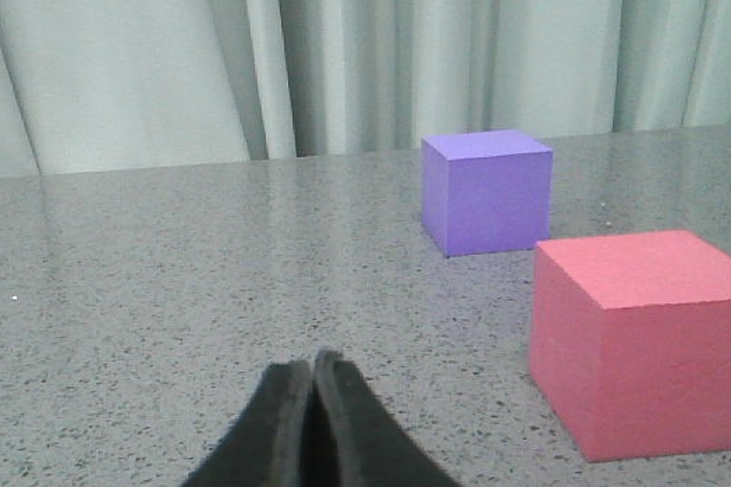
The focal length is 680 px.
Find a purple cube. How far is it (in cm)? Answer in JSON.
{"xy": [489, 178], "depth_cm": 38.8}
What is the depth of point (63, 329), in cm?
35.0
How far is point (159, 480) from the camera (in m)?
0.24
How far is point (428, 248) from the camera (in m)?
0.42
